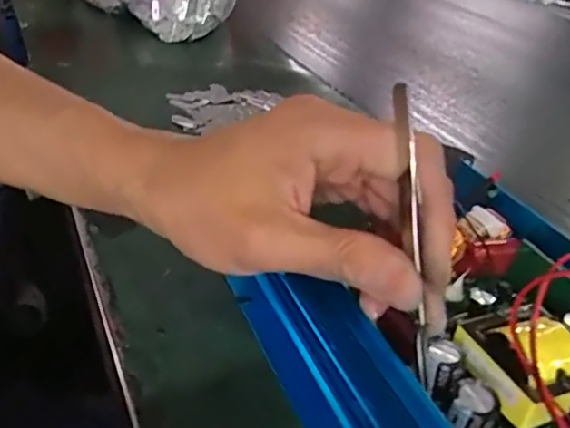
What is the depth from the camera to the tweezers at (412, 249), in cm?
19.5
